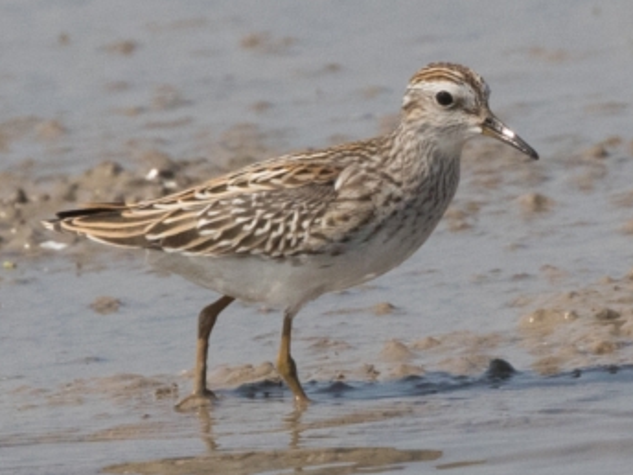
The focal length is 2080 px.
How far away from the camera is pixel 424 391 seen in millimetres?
8821

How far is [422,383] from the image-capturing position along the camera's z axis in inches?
351

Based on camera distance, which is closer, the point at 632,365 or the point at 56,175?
the point at 632,365

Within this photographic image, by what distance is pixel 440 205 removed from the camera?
367 inches

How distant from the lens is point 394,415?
8.49 m

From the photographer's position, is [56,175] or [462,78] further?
[56,175]

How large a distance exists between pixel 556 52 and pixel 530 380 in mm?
5125

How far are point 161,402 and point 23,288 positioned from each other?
75.0 inches

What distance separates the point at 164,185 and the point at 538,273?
2.44 meters

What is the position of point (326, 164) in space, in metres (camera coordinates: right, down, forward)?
(0.05, -0.32, 9.28)

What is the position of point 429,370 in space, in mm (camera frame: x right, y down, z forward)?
(492, 580, 9056)

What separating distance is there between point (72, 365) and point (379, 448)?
185 centimetres

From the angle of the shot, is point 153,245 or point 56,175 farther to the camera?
point 56,175

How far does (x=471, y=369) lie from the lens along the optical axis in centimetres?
903

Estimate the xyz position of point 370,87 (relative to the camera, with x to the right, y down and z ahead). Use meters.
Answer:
(0.34, -0.95, 13.16)

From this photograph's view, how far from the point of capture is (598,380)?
8757mm

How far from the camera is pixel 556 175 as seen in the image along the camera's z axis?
38.3 feet

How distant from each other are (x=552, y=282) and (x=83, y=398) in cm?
248

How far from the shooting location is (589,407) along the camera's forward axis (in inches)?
329

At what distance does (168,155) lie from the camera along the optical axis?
40.1ft

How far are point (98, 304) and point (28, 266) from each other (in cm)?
82
